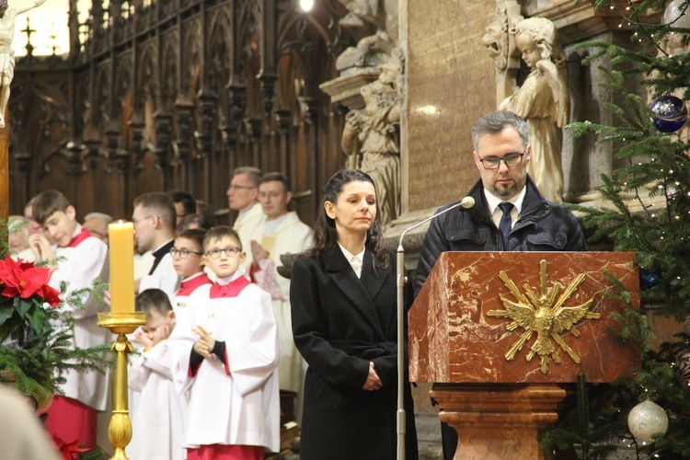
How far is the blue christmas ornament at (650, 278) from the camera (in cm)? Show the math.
Opposite edges: (650, 267), (650, 288)
Real size ≈ 6.8 cm
Size in pixels = 288 − 267 = 21 px
Focal length ≈ 1780 px
Depth = focal length × real size / size in pixels = 1780 × 6.8 / 21 = 576.4 cm
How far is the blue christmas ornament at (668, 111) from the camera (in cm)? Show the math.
Opposite edges: (668, 94), (668, 134)
Real size ≈ 12.8 cm
Size in pixels = 134 − 94 = 40 px
Depth = focal length × real size / size in pixels = 1780 × 12.8 / 40 = 569.6 cm
